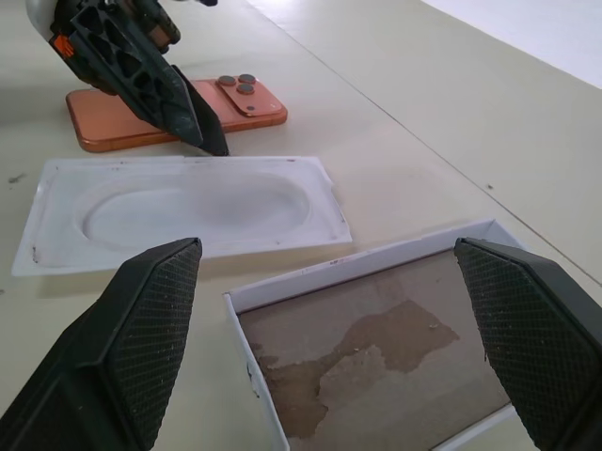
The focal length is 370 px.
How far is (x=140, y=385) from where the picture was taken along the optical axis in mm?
64

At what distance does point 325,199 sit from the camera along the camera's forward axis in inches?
9.74

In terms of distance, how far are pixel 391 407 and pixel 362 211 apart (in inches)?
4.85

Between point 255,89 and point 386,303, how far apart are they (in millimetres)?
232

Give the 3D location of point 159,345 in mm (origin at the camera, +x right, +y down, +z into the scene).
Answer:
(-27, 24, 72)

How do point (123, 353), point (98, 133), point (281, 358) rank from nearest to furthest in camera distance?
1. point (123, 353)
2. point (281, 358)
3. point (98, 133)

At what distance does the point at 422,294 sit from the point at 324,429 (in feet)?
0.301

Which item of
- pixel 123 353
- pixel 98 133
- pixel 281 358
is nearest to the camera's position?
pixel 123 353

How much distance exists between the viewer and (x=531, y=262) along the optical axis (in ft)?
0.246

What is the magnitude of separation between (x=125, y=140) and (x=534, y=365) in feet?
0.831

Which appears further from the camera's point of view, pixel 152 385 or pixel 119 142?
pixel 119 142

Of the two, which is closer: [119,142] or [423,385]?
[423,385]

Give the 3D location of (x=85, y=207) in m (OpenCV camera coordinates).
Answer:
(-0.120, -0.010, 0.210)

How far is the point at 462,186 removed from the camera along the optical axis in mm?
283

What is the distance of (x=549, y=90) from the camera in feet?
1.502

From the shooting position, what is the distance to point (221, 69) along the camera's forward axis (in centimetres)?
37.4

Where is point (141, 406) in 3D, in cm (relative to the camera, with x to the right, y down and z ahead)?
(-2.7, 3.2, 6.4)

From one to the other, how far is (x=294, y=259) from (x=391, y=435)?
0.097m

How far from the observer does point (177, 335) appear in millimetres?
81

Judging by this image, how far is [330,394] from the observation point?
0.513 ft

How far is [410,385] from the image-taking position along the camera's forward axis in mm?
164

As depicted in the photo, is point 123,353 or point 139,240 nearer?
point 123,353
